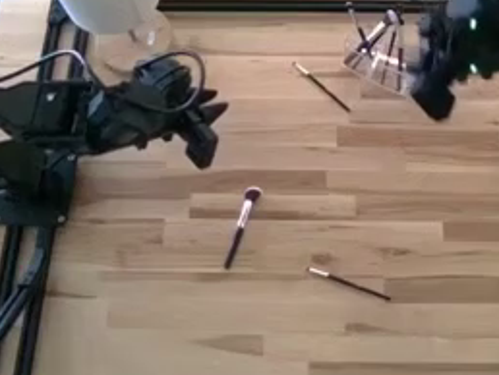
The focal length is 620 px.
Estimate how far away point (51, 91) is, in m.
0.716
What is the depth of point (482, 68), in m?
0.811
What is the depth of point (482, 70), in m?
0.815
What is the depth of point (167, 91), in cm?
76.8
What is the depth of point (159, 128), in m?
0.795
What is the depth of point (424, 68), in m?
0.858
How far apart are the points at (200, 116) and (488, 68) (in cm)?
38.4
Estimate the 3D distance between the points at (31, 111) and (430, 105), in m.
0.493
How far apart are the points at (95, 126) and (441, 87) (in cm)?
44.5
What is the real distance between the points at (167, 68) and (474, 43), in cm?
39.8
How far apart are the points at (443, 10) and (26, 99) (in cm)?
53.3
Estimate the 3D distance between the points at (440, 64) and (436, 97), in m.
0.058
